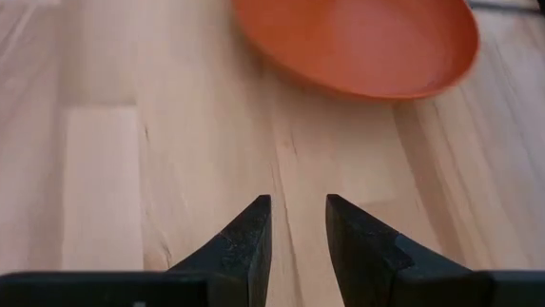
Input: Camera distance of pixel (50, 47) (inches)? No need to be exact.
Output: 8
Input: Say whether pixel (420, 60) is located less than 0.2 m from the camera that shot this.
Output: nope
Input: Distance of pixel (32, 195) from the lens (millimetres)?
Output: 173
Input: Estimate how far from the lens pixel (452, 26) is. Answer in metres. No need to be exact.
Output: 0.30
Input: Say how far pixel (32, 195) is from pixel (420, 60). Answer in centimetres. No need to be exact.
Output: 31
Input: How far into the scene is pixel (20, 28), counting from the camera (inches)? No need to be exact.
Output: 8
